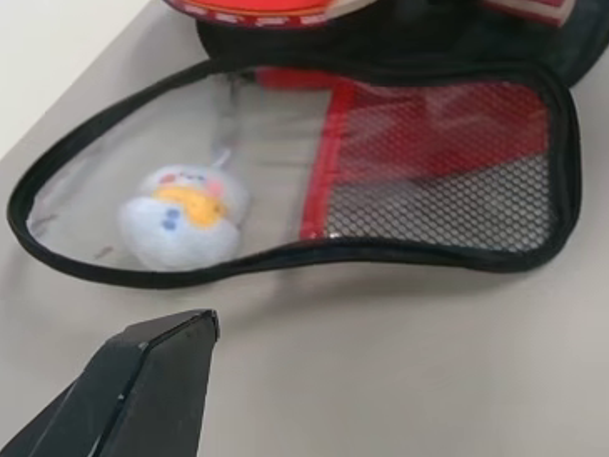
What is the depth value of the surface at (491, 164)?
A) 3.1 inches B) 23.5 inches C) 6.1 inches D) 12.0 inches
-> D
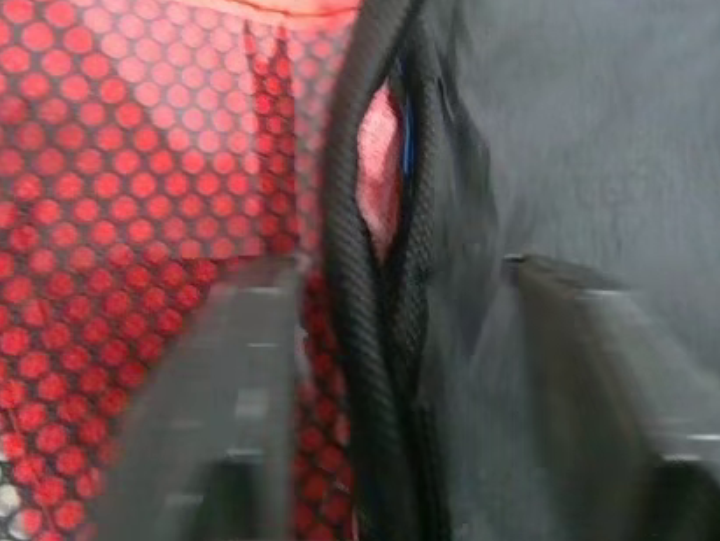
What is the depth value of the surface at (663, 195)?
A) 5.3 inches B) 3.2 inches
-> A
